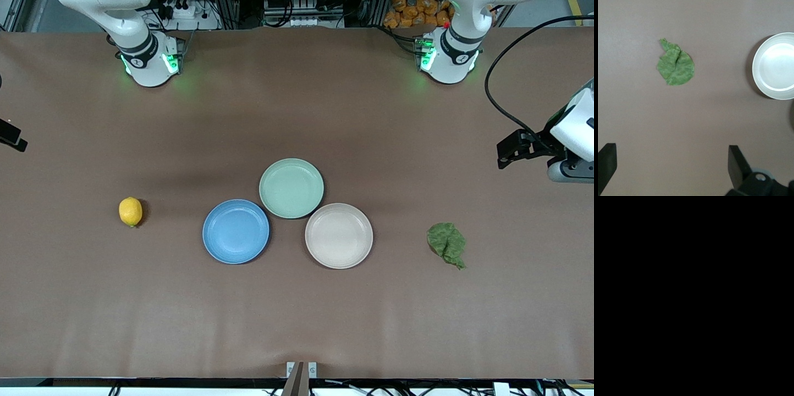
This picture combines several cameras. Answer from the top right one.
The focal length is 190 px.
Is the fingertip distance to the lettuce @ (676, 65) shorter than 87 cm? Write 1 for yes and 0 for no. 1
